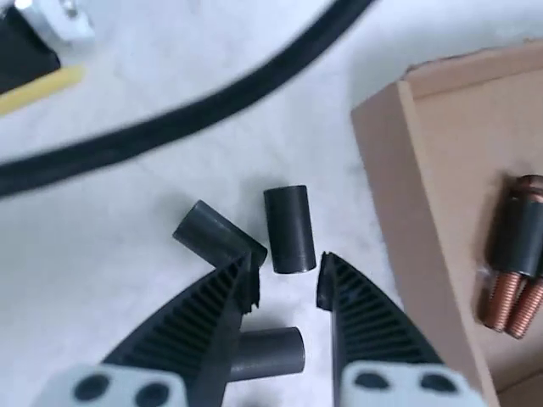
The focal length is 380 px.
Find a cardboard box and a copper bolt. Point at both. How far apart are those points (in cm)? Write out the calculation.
Cardboard box: at (453, 129), depth ≈ 18.3 cm
Copper bolt: at (507, 281), depth ≈ 17.9 cm
Gap across the image ≈ 7.6 cm
Depth gap = 18.3 - 17.9 = 0.4 cm
Distance = √(gap across the image² + depth gap²) = √(7.6² + 0.4²) = 7.6 cm
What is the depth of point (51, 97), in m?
0.139
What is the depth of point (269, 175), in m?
0.161
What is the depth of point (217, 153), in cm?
15.5
